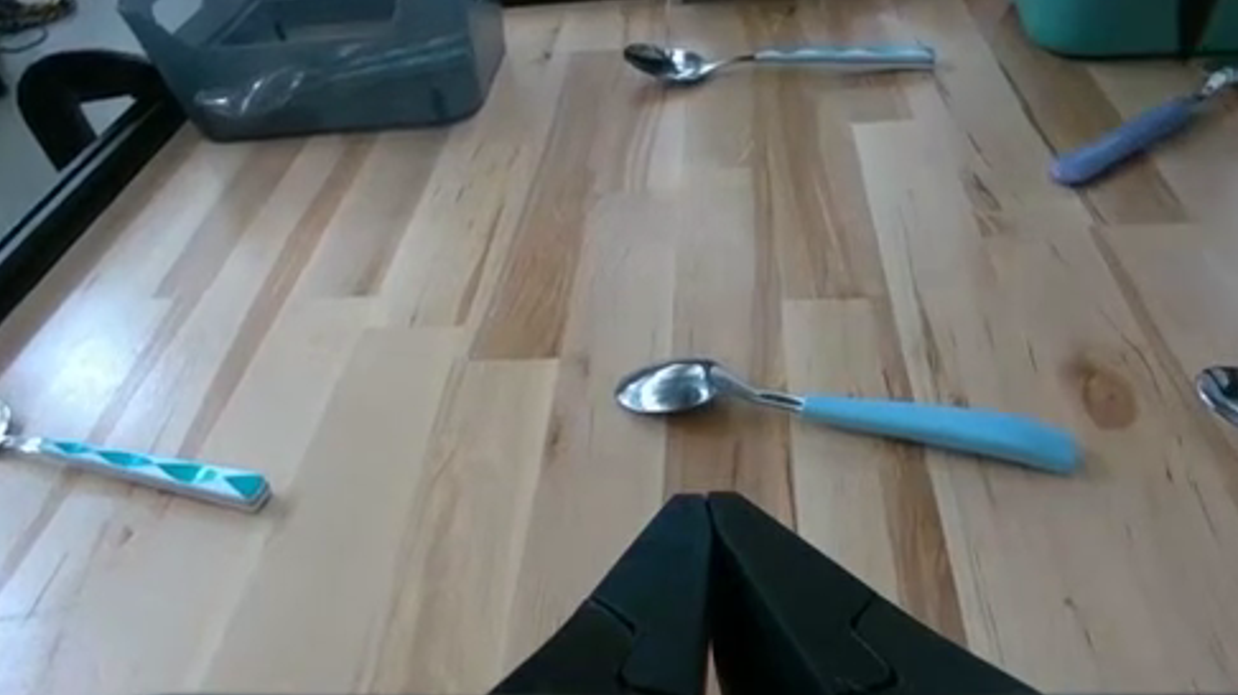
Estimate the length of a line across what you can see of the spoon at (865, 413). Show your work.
Physical size ≈ 15.4 cm
Opposite edges: (623, 379), (1075, 443)
Size in pixels = √((1075 − 623)² + (443 − 379)²) = 457 px
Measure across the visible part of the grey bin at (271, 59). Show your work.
Physical size ≈ 20.5 cm
Opposite edges: (138, 40), (501, 13)
Size in pixels = √((501 − 138)² + (40 − 13)²) = 364 px
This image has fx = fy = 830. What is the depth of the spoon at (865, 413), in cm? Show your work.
Depth = focal length × physical size ÷ size in pixels = 830 × 15.4 ÷ 457 = 28.0 cm
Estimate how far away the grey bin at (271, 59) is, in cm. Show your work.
Depth = focal length × physical size ÷ size in pixels = 830 × 20.5 ÷ 364 = 46.7 cm
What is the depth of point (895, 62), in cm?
46.9
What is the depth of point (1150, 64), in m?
0.441
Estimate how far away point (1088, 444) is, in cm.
27.1
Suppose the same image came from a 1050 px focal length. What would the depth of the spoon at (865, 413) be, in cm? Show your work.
Depth = focal length × physical size ÷ size in pixels = 1050 × 15.4 ÷ 457 = 35.4 cm
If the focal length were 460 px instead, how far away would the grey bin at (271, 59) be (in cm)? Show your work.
Depth = focal length × physical size ÷ size in pixels = 460 × 20.5 ÷ 364 = 25.9 cm
